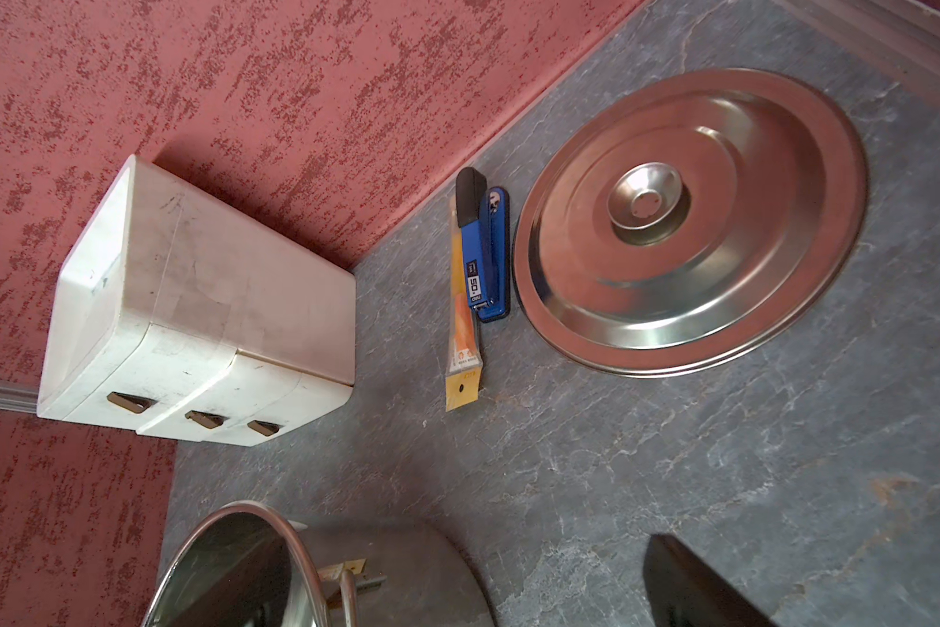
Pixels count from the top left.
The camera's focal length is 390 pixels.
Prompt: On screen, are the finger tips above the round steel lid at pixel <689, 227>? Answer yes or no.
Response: no

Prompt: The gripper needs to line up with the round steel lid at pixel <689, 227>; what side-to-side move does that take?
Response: right 17.3cm

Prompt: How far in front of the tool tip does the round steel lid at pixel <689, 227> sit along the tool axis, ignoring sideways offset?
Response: roughly 24.3cm

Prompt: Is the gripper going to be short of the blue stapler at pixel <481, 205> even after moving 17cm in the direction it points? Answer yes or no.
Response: yes

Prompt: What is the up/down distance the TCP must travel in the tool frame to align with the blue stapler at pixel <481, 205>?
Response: up 2.3cm

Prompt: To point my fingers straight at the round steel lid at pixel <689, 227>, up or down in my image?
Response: up

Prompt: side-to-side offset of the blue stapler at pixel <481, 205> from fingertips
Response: right 1.7cm

